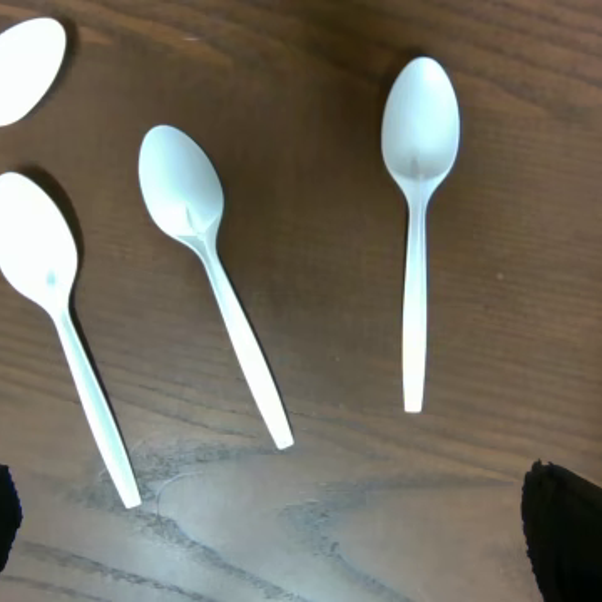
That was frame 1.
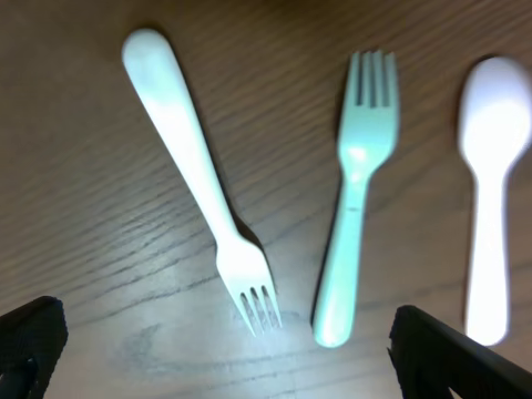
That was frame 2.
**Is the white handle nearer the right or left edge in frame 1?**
left

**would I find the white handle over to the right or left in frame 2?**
left

